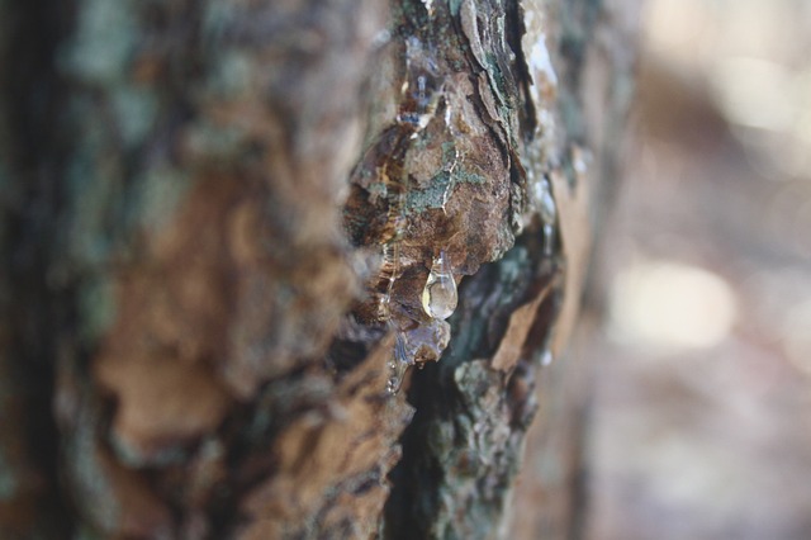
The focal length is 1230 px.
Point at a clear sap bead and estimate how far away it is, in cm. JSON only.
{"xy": [440, 289], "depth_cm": 23.7}
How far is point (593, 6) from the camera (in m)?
0.298
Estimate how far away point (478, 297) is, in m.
0.245
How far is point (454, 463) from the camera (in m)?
0.242
